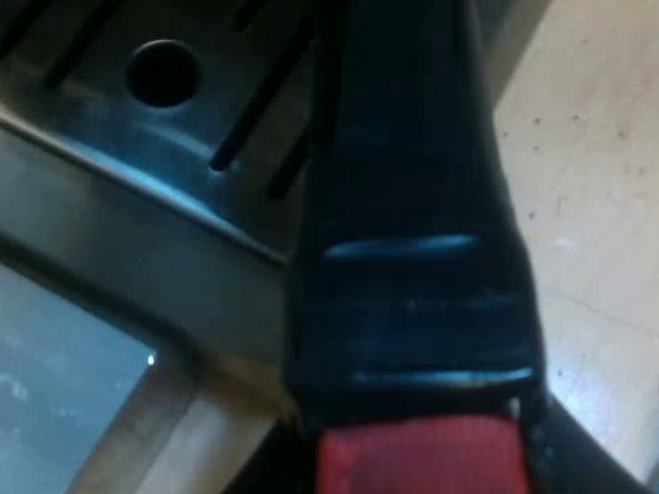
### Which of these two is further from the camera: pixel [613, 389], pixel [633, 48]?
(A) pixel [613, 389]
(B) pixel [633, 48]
B

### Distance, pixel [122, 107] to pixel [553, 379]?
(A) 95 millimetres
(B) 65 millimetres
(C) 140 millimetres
C

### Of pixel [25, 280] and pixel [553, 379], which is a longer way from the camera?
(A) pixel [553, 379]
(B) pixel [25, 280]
A

